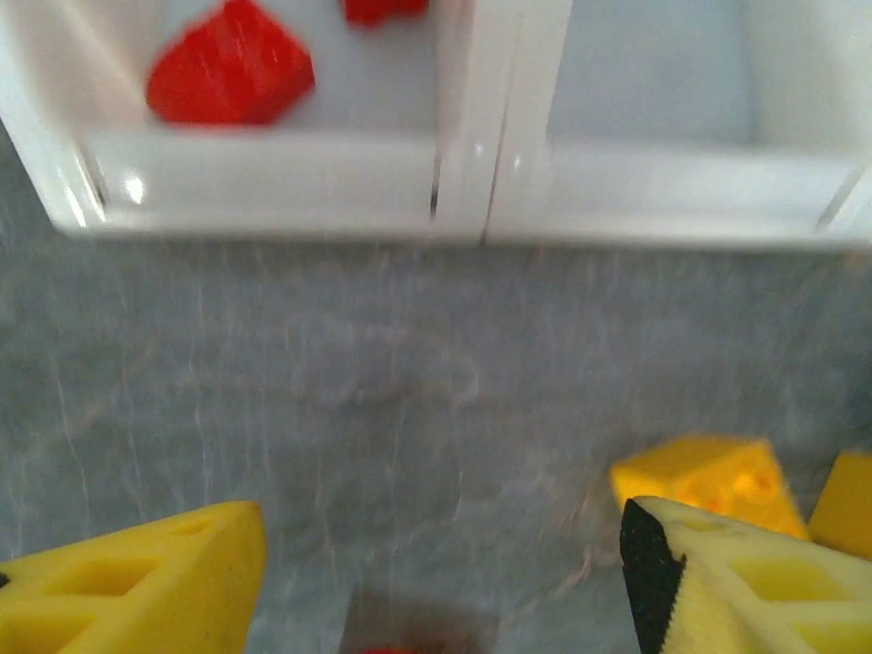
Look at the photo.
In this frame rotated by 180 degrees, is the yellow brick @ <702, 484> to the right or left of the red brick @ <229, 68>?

left

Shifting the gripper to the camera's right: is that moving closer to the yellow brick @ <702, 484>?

yes

